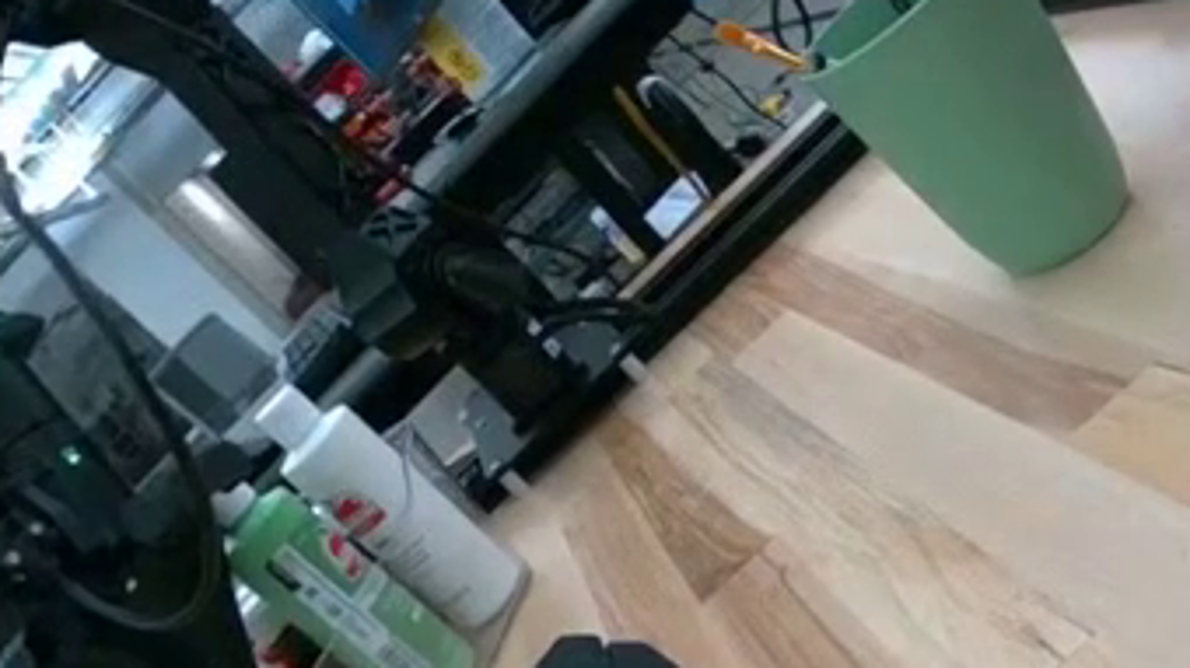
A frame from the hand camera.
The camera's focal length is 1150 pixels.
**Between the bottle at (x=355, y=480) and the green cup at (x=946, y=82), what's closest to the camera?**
Closer: the green cup

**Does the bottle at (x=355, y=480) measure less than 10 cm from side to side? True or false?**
true

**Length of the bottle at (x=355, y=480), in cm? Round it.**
About 17 cm.

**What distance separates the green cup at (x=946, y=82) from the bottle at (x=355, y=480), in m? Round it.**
It's about 0.34 m.

